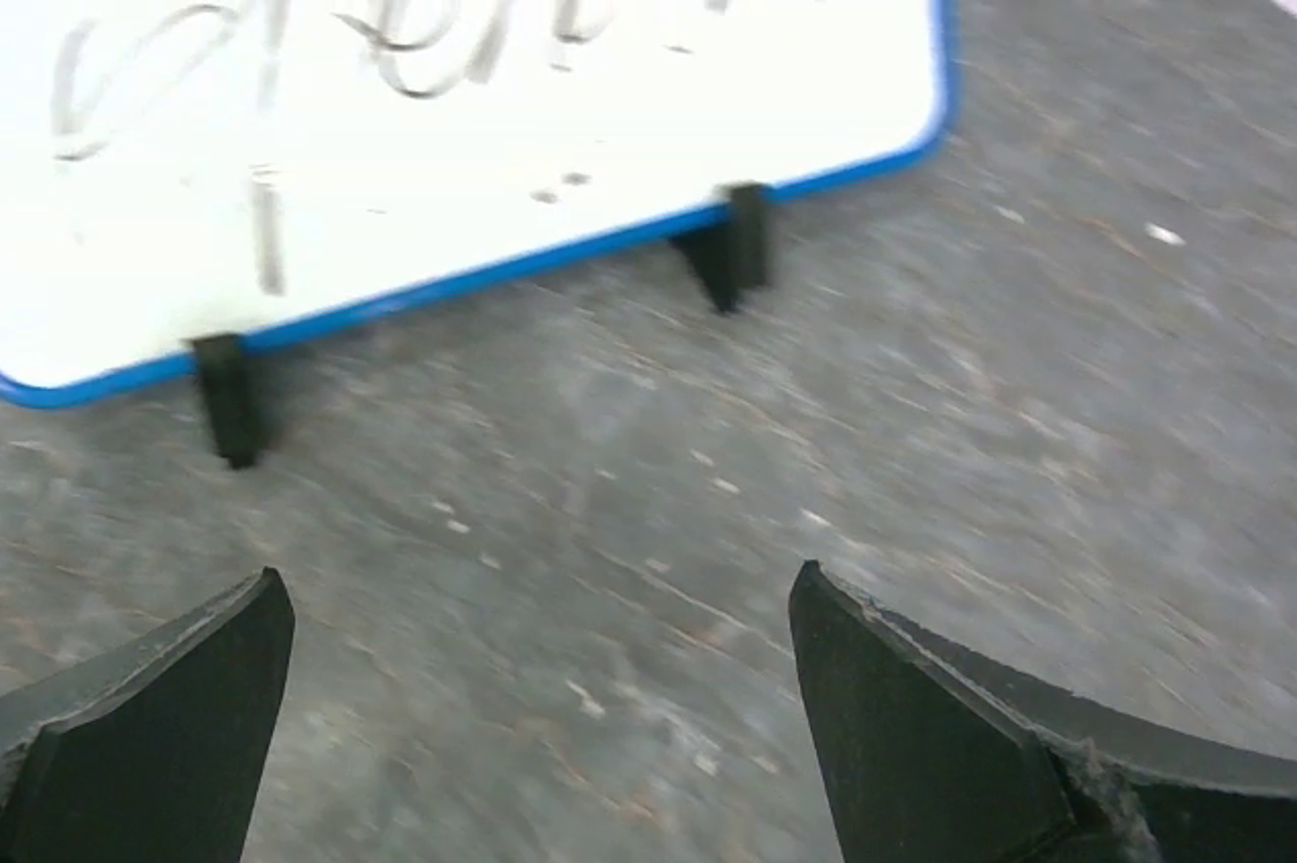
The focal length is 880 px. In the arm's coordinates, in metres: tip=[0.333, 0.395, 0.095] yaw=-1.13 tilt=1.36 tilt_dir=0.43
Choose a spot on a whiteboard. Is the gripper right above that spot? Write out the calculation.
Whiteboard: pixel (383, 163)
Spot straight below the gripper: (516, 705)
Error right in the image ≈ -0.040 m
Error up in the image ≈ 0.131 m
Image right, in the arm's axes = (cos(yaw), sin(yaw)) = (cos(-1.13), sin(-1.13)) = (0.427, -0.904)
Image up, in the arm's axes = (-sin(yaw), cos(yaw)) = (0.904, 0.427)
Move = error right * image right + error up * image up = -0.040 * (0.427, -0.904) + 0.131 * (0.904, 0.427) = (0.101, 0.092) m
New position = tip + move = (0.333, 0.395) + (0.101, 0.092) = (0.434, 0.487) m
Distance to move = sqrt(0.101^2 + 0.092^2) = 0.137 m
Lined up (within 0.02 m)? 0.137 >= 0.02, so no
